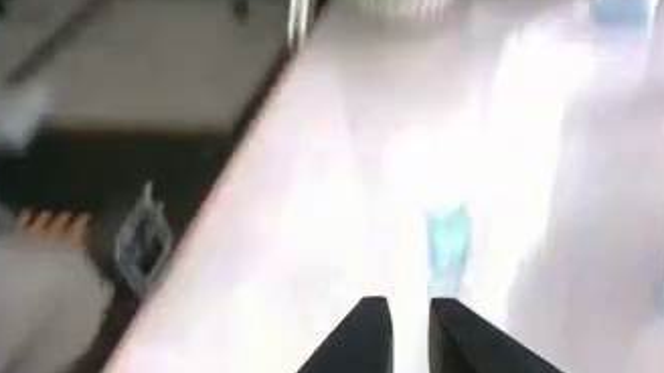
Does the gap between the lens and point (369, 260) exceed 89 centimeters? No.
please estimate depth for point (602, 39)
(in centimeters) 58.3 centimeters.
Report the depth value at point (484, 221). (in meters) 0.446 meters.
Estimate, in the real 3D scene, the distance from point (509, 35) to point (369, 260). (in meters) 0.297 meters.
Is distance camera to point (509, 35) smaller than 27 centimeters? No.
